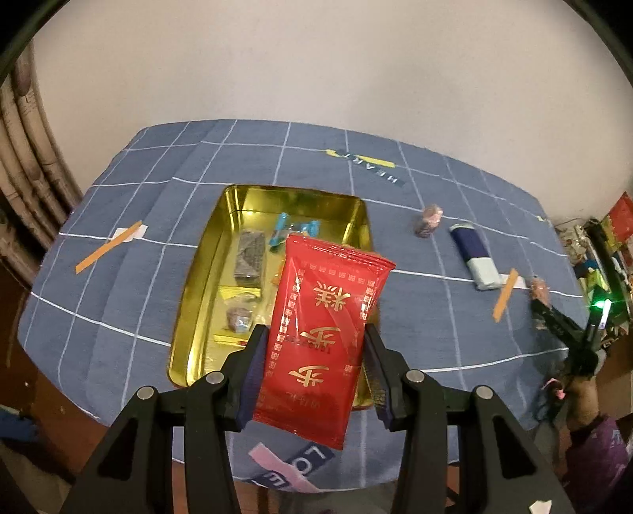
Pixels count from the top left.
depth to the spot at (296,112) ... 457 mm.
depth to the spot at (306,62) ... 354 mm.
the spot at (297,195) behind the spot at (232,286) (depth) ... 53 mm.
